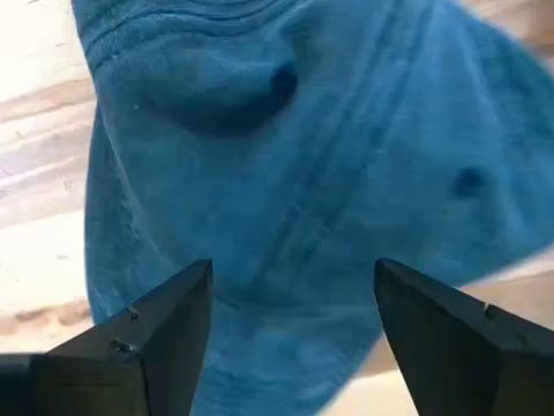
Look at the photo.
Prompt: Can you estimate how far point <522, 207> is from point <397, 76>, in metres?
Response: 0.079

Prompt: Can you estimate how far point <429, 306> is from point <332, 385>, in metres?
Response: 0.123

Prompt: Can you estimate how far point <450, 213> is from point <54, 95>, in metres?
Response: 0.171

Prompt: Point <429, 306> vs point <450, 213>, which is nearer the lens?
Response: point <429, 306>

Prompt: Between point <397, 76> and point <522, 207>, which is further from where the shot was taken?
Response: point <522, 207>

